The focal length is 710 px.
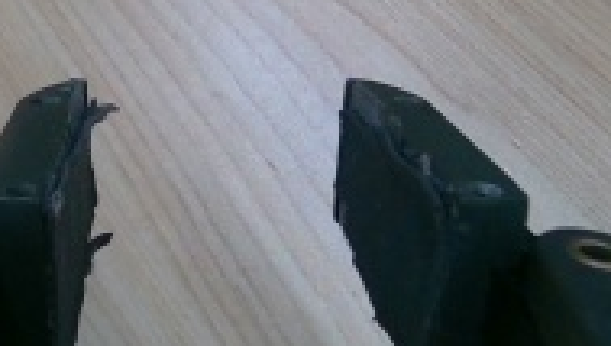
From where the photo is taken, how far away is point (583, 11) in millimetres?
195

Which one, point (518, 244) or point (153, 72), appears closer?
point (518, 244)

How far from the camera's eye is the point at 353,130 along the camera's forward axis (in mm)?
101

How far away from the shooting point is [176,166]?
7.21 inches

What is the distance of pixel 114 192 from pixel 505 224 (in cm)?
12.4

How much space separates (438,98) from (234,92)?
0.171 ft

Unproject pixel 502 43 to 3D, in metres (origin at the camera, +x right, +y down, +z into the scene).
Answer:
(0.050, -0.034, 0.192)

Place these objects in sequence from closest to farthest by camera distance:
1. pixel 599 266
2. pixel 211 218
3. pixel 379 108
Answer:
pixel 599 266 < pixel 379 108 < pixel 211 218

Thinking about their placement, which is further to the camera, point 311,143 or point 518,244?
point 311,143

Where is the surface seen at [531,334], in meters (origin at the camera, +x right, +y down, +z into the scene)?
(0.022, 0.016, 0.078)

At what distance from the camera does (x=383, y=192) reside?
3.69 inches

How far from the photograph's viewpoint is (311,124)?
0.186m

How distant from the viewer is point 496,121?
185 mm

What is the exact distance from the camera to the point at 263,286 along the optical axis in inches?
6.79

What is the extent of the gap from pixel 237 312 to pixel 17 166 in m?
0.106

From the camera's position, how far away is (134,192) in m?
0.181

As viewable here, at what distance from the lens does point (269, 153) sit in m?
0.184

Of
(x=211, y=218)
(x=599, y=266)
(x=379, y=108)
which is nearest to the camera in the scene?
(x=599, y=266)

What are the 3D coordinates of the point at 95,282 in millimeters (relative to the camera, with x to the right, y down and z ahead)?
(-53, 28, 173)

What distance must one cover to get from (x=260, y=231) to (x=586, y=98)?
86 millimetres

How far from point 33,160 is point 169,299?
0.105 meters
